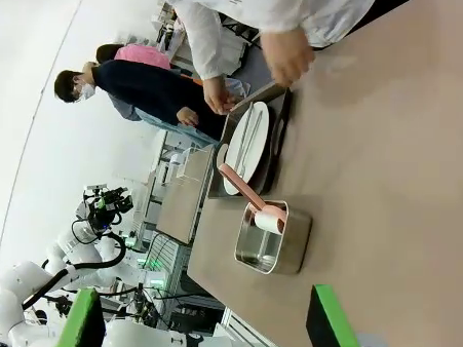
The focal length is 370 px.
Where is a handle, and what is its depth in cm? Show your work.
Position in the image: (226, 170)
Edge pixels: (220, 165), (263, 208)
Span in pixels = √((263 - 220)² + (208 - 165)²) = 61 px
True span ≈ 11.0 cm
Depth = focal length · true span / span in pixels = 370 · 11.0 / 61 = 66.7 cm
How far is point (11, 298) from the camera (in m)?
0.887
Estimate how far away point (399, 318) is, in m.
0.382
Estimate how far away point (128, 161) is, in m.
4.086
